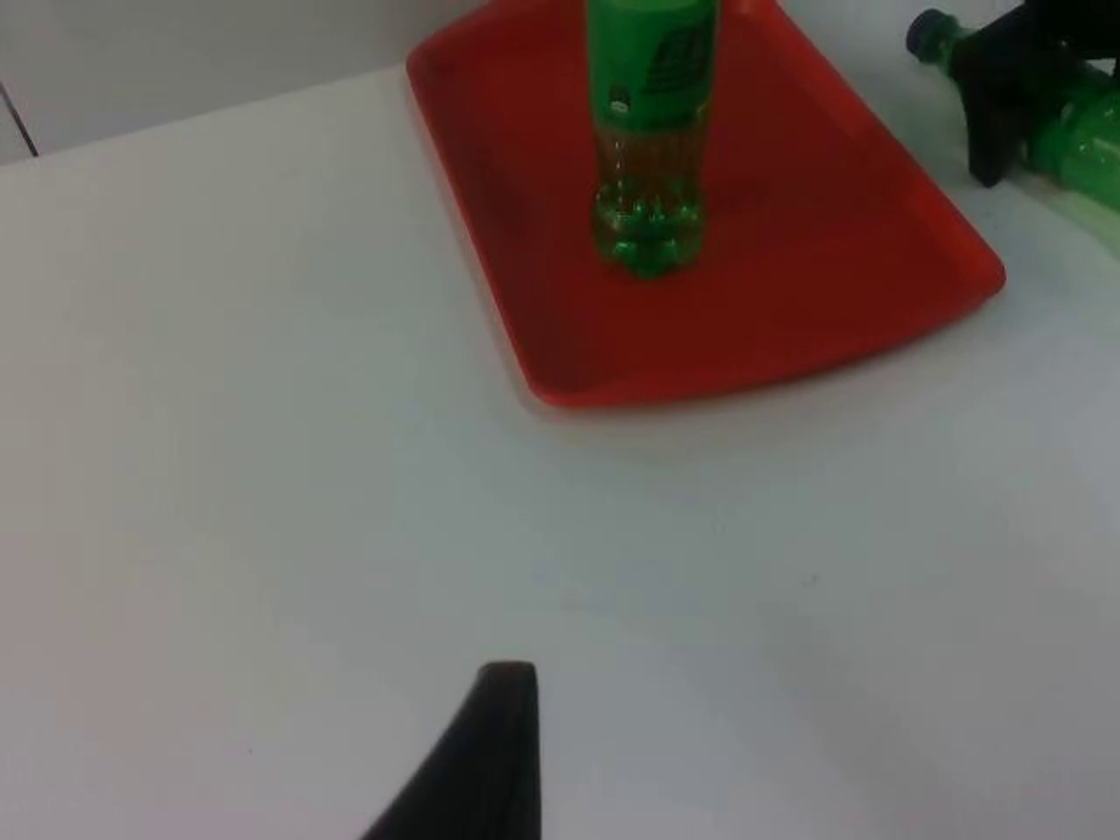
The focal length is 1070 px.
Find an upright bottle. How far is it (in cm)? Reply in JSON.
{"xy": [651, 142], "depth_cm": 51.9}
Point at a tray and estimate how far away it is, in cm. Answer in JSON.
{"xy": [823, 263], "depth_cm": 58.5}
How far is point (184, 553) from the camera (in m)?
0.489
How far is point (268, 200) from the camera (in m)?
0.651
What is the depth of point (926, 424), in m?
0.514
